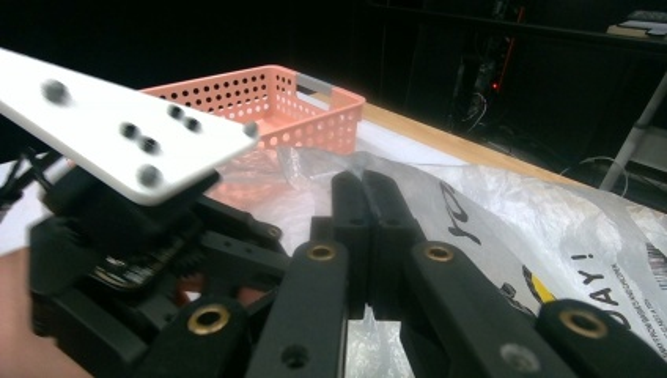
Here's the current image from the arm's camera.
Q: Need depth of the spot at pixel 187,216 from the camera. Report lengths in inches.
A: 6.1 inches or so.
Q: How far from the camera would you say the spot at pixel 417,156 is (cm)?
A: 45.6 centimeters.
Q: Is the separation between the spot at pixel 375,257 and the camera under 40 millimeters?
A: No.
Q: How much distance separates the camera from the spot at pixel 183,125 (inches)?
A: Approximately 4.5 inches.
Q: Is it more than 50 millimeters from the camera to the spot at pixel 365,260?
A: Yes.
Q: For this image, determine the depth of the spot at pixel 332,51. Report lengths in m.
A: That's 1.432 meters.
